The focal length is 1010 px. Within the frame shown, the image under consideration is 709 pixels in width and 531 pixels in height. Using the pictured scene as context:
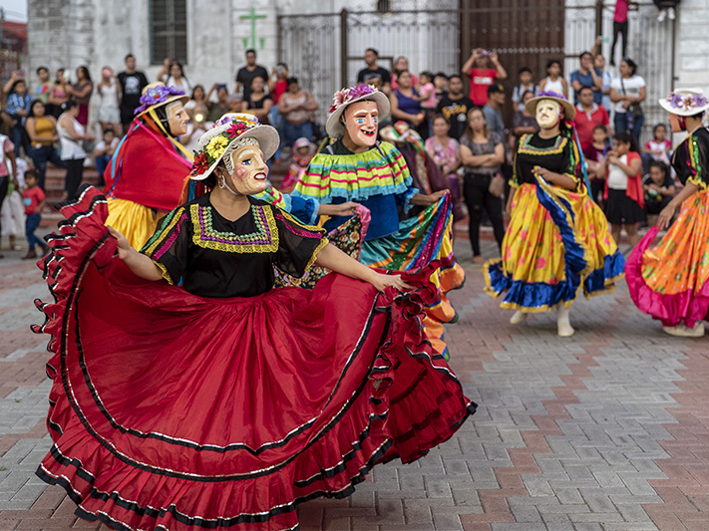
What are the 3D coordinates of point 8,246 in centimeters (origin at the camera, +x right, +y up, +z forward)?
(-513, 28, 1500)

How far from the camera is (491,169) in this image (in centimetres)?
1232

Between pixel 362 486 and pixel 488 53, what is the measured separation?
12.5 m

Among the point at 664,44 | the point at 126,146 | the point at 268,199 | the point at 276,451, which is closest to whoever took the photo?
the point at 276,451

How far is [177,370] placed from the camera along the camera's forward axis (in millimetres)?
4482

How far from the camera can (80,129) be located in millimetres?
16833

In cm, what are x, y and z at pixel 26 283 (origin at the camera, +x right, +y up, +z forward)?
(-377, -21, 1162)

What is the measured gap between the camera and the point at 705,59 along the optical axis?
19454 millimetres

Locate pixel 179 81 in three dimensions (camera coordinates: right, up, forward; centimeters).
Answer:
(-327, 345, 1895)

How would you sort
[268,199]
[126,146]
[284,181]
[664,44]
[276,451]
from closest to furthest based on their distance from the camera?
1. [276,451]
2. [268,199]
3. [126,146]
4. [284,181]
5. [664,44]

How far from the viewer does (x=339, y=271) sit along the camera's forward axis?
185 inches

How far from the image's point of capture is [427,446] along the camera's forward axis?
4497mm

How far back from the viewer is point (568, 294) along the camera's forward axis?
8.60 m

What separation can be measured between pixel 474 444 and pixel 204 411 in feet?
6.44

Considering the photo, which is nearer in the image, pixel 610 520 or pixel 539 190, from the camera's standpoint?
pixel 610 520

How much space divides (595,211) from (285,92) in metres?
10.4

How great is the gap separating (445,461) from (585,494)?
83 centimetres

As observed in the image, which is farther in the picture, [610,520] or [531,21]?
[531,21]

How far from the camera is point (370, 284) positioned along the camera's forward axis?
451 centimetres

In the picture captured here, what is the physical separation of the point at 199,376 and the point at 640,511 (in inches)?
82.0

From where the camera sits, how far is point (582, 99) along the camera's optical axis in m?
14.8

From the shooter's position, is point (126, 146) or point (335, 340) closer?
point (335, 340)

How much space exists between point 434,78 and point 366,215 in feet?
38.3
